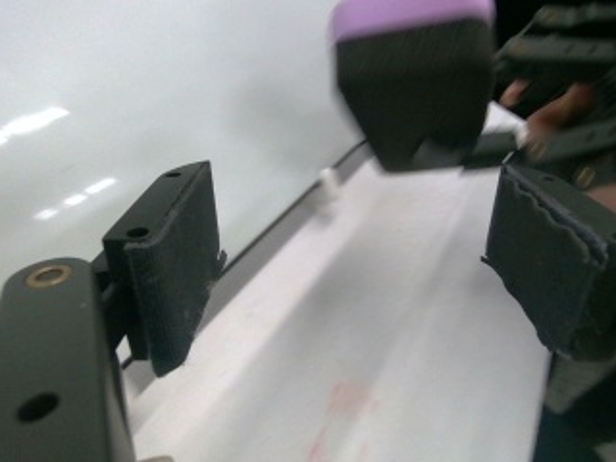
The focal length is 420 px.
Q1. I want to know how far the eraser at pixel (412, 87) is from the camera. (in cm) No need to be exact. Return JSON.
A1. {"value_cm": 14}

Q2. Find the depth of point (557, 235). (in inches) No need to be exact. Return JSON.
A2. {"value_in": 3}

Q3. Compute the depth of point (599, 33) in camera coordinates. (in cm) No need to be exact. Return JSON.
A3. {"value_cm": 18}

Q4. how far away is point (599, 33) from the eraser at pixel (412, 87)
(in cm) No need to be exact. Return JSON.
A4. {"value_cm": 11}

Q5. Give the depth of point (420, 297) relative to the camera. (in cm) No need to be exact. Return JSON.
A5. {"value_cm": 28}

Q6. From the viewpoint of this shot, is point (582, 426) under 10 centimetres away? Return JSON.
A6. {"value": false}

